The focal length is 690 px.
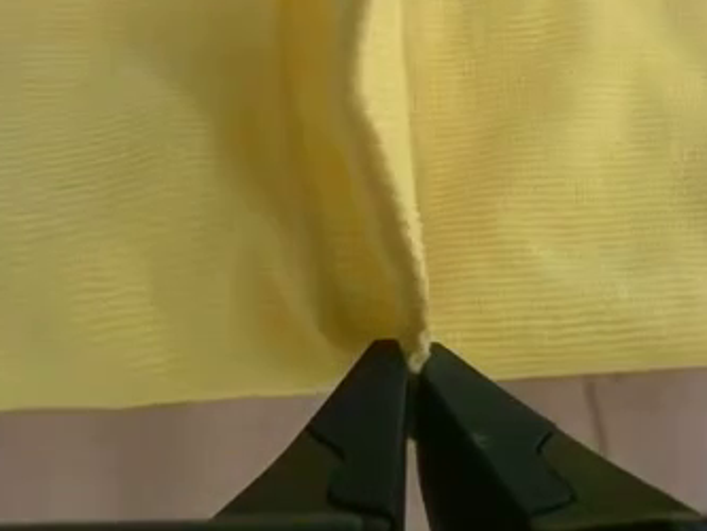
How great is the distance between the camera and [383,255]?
0.422 ft

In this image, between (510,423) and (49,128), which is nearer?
(510,423)

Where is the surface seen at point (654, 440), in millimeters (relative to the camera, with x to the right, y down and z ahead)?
(74, 43, 169)

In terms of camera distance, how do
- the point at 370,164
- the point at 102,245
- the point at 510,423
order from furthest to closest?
the point at 102,245 > the point at 370,164 > the point at 510,423

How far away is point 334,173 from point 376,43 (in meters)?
0.029

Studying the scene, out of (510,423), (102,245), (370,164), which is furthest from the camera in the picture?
(102,245)

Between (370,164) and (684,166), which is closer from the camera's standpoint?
(370,164)

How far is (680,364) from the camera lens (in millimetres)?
158

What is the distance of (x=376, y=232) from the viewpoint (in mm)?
131

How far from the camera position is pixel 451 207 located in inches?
6.32

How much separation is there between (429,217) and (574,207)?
0.035 meters

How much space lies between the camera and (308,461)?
0.067 m

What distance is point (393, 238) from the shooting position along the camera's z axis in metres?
0.127

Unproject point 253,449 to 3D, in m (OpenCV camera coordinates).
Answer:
(-0.025, 0.045, 0.172)

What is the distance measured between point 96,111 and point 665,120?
0.138 m

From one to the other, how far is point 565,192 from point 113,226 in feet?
0.344

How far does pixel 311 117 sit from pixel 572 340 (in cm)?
7.7

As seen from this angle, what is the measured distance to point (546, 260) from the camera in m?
0.158

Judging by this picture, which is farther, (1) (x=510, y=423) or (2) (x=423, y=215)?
(2) (x=423, y=215)

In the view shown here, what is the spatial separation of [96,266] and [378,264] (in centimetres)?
6.6

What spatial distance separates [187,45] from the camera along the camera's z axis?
0.168m

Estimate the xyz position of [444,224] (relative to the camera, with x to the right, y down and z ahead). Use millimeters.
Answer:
(21, -10, 160)

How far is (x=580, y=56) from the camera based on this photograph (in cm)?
16.9
